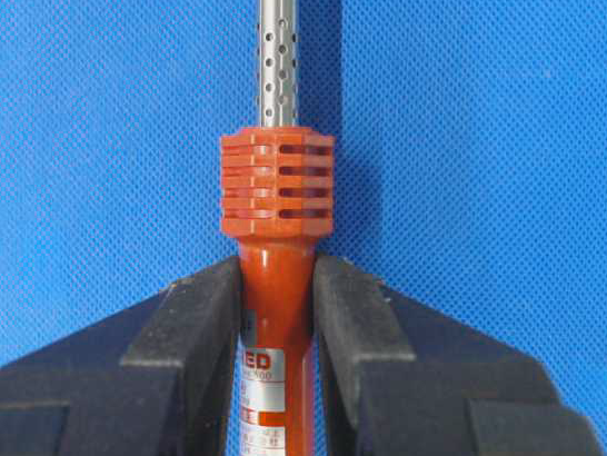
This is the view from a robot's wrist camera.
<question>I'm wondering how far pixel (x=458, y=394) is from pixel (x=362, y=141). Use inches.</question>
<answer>3.5 inches</answer>
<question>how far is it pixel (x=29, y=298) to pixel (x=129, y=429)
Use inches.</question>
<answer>4.0 inches</answer>
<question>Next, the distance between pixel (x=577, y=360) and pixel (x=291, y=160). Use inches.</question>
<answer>3.0 inches</answer>
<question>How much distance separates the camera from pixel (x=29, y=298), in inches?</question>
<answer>6.4 inches</answer>
